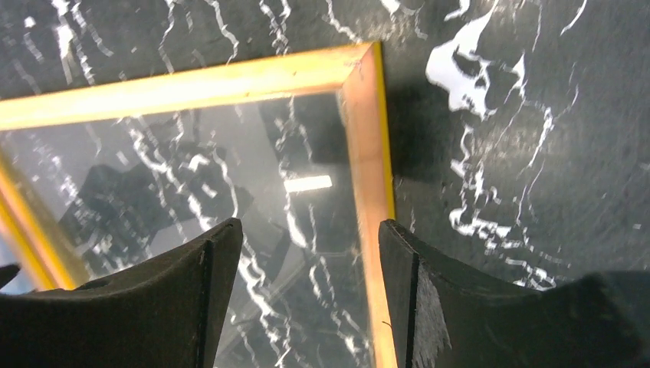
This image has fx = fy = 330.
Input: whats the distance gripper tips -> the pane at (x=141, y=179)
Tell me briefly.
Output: The pane at (x=141, y=179) is located 6.0 inches from the end effector's fingertips.
